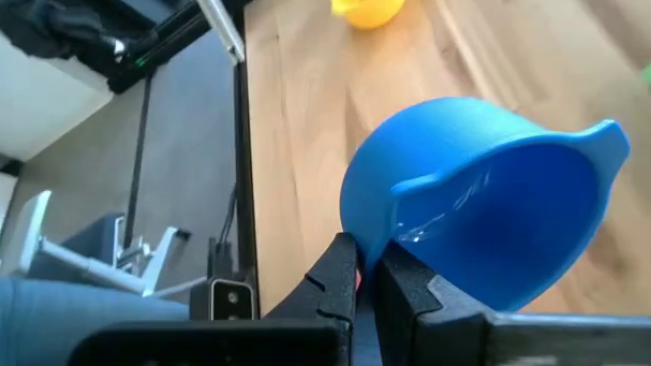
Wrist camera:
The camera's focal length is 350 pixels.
### For this photo, is the surface at (x=402, y=285) or the surface at (x=454, y=217) closer to the camera?
surface at (x=402, y=285)

### Does the surface at (x=221, y=136) fall at a range of less than 400 centimeters from the camera? Answer yes or no.
yes

### how far between the surface at (x=221, y=291) and the spout seen at (x=604, y=141)
[centimetres]
25.8

### Depth check: which is nearer the camera, the spout seen at (x=604, y=141) or the surface at (x=221, y=291)?
spout seen at (x=604, y=141)

### I want the one farther from the camera, the surface at (x=644, y=257) or the surface at (x=450, y=151).
surface at (x=644, y=257)

